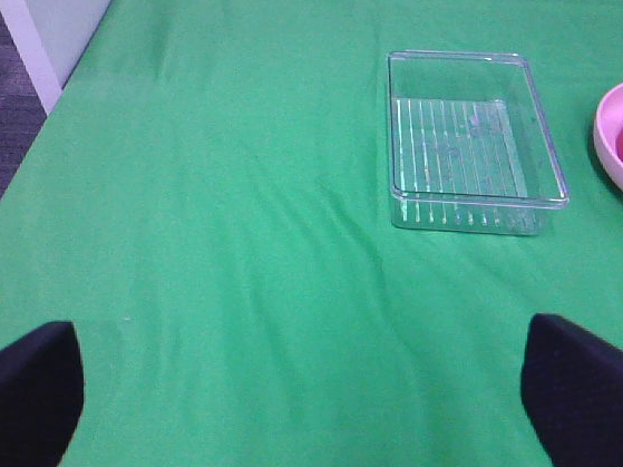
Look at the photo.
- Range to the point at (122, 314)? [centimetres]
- around 40.6cm
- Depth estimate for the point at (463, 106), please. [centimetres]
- around 56.0cm
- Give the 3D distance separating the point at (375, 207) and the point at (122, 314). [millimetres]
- around 221mm
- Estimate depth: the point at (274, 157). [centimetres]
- around 50.9cm
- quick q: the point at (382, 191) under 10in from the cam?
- no
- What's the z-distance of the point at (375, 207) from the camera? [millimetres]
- around 473mm
